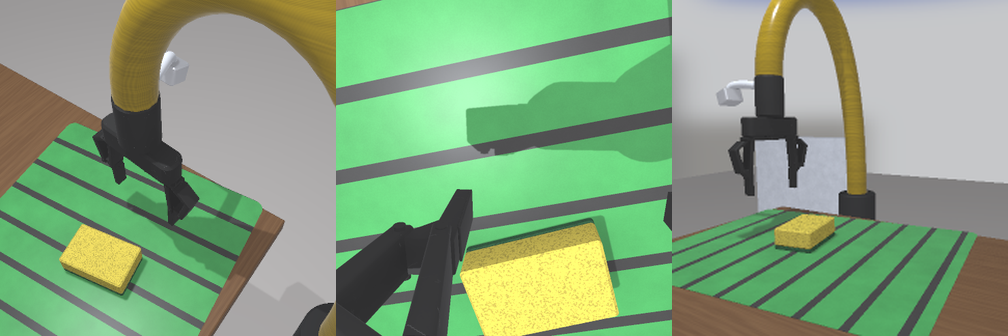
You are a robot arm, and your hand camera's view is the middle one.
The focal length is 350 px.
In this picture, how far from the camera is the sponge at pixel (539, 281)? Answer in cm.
23.1 centimeters
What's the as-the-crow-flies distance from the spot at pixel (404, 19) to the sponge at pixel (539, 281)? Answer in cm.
18.4 centimeters
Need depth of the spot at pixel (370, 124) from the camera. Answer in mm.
234 millimeters
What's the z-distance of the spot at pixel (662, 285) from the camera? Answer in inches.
10.5 inches
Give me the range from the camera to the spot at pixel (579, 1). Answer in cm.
20.2 centimeters
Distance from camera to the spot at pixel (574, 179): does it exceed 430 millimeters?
no
